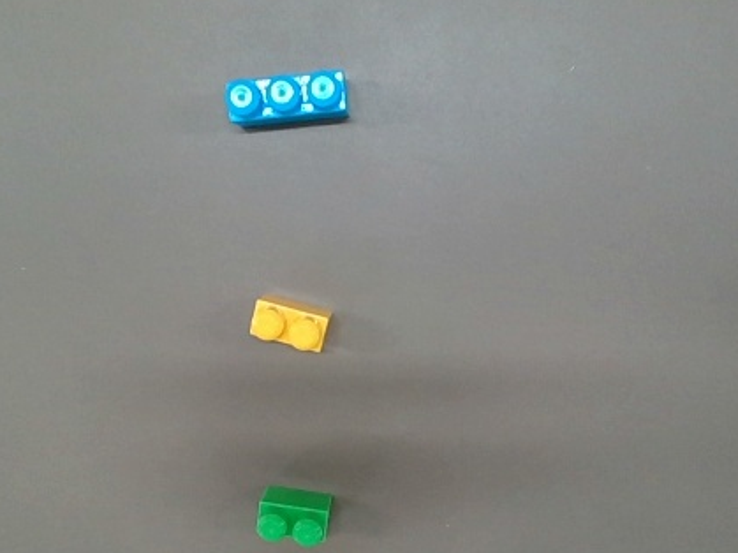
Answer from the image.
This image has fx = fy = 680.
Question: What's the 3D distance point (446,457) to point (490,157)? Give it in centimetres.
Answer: approximately 27.0 centimetres

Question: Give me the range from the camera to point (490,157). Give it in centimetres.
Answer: approximately 59.0 centimetres

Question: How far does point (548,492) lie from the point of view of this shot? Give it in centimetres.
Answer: approximately 62.1 centimetres

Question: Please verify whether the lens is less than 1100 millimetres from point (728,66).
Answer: yes

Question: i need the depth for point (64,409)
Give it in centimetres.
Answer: approximately 62.4 centimetres

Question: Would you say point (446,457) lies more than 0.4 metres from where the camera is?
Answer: yes

